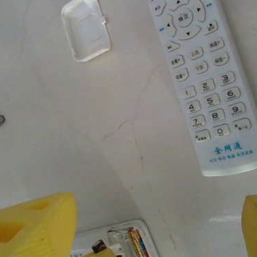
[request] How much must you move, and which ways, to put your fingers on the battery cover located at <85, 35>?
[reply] 0.07 metres left, 0.02 metres up, 0.19 metres forward.
